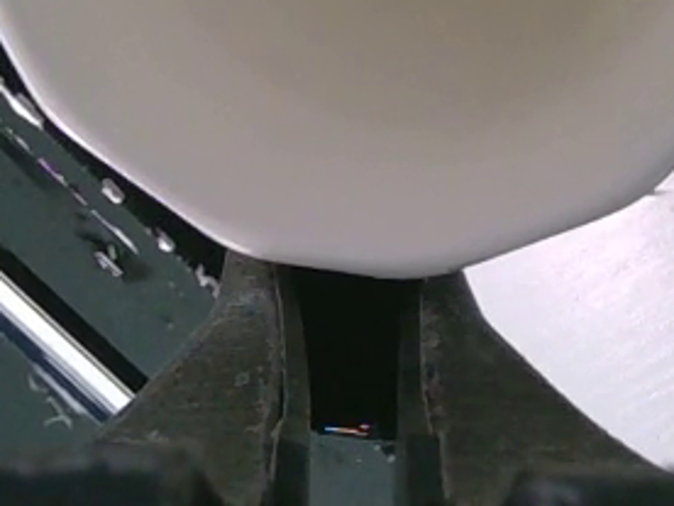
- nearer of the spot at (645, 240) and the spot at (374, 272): The spot at (374, 272).
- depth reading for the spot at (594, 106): 4 inches.
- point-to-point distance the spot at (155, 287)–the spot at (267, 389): 8 inches.
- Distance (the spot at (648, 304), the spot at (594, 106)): 6 inches.
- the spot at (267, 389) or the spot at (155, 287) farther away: The spot at (155, 287).
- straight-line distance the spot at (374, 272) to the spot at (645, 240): 6 inches.
